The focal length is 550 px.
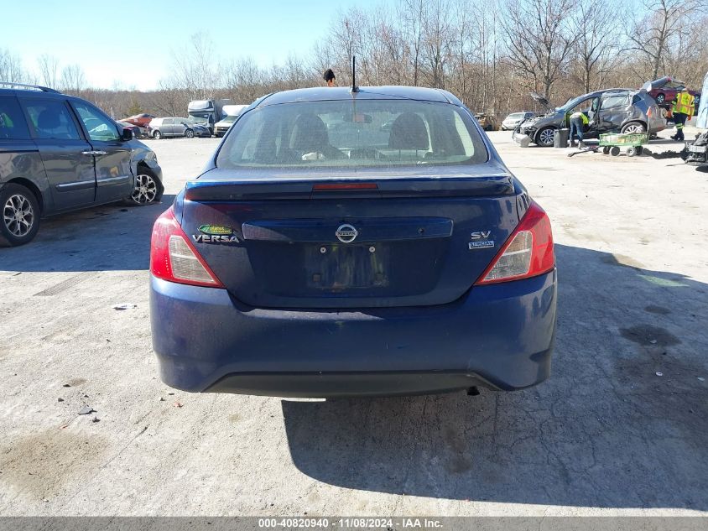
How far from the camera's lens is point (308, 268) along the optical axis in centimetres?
231

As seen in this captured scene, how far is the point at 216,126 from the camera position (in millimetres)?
39102

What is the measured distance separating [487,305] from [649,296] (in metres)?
3.15

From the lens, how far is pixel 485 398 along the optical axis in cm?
319

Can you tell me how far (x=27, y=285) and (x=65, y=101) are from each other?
3.59 m

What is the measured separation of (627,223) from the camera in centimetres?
770

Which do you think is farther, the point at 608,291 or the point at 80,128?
the point at 80,128

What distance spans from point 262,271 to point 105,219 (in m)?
7.32

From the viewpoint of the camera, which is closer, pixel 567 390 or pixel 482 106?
pixel 567 390

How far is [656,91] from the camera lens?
21.5 m

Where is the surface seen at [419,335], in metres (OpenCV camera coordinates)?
(0.27, 0.29, 2.28)

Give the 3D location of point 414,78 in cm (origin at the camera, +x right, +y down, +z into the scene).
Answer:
(548, -1684, 4990)

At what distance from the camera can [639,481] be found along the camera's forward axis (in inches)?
96.8

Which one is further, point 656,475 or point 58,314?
point 58,314

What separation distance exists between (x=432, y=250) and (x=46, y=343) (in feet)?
10.4

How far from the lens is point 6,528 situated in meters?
2.25

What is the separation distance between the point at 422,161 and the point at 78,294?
3787 mm

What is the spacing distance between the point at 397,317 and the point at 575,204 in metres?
7.85

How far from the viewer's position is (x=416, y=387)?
236cm

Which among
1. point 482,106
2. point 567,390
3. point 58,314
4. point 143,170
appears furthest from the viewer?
point 482,106

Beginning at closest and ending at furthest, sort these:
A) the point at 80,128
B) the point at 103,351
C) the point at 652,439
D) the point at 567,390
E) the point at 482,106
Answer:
the point at 652,439, the point at 567,390, the point at 103,351, the point at 80,128, the point at 482,106

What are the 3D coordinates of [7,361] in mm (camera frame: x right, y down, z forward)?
(-2353, 650, 3771)

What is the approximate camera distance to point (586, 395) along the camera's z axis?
10.5ft
